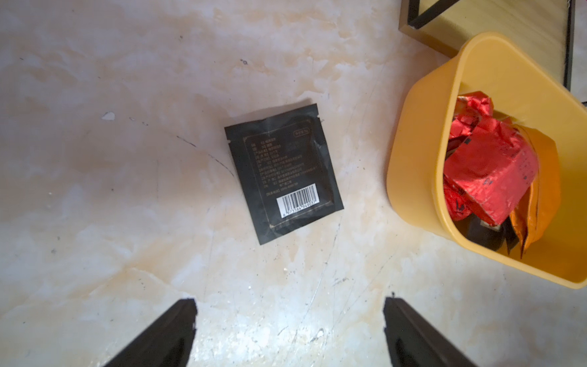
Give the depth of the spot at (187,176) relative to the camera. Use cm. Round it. 16
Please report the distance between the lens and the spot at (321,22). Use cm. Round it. 20
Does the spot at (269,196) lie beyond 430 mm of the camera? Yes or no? No
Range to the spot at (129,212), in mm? 146
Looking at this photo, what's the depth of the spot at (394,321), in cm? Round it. 9
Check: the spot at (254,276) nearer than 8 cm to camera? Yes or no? No
